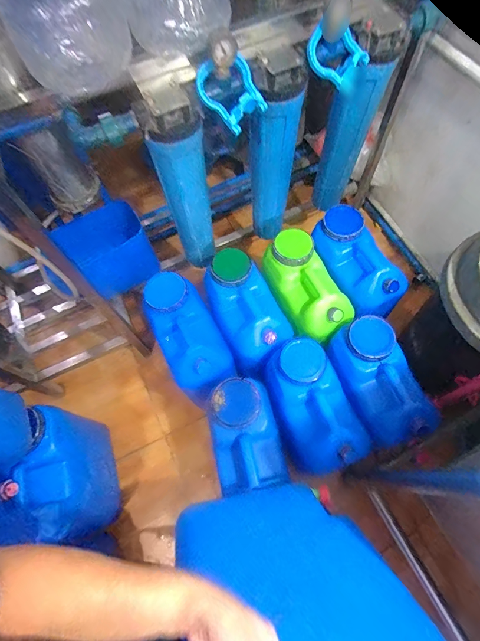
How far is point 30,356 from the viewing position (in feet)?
4.143

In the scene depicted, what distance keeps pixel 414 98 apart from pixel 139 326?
1370 mm

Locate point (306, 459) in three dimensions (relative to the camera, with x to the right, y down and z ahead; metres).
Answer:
(0.166, 0.348, 0.864)

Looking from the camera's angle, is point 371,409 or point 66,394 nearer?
point 371,409

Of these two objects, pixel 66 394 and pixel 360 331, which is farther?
pixel 66 394

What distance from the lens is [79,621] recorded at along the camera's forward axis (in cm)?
32.0

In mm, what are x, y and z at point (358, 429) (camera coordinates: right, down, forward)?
(282, 260, 824)

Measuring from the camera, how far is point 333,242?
1.077 m

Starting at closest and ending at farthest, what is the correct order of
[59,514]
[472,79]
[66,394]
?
[59,514]
[472,79]
[66,394]

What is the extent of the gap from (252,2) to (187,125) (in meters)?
0.748

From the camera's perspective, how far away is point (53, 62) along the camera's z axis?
25.02 inches

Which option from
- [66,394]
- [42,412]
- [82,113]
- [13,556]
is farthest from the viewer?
[66,394]

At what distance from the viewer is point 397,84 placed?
1.057 metres

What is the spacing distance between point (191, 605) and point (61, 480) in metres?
0.701

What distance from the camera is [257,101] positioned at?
2.360ft

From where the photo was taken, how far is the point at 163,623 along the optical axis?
341mm

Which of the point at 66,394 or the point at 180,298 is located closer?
the point at 180,298

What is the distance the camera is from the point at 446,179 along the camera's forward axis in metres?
1.268

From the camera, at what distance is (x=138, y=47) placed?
0.676 meters

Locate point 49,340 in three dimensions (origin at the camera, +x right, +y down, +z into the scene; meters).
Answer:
(-0.700, 0.075, 1.266)

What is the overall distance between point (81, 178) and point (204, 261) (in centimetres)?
42.7

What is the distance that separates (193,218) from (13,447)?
730mm

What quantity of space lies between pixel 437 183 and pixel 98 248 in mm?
1300
